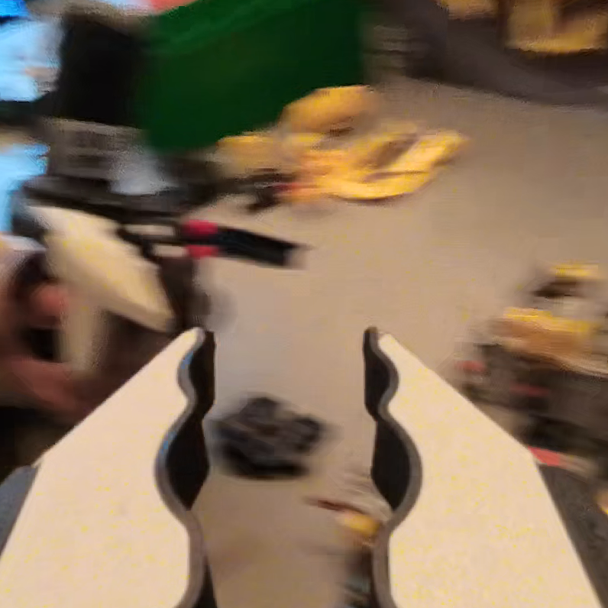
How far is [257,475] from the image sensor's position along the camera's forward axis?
0.985 ft

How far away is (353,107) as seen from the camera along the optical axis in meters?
0.613

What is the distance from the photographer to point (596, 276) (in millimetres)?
362

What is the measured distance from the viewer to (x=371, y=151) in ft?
1.819

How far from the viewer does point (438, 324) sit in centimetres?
36.2

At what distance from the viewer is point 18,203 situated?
0.261 metres

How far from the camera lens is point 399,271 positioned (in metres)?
0.419
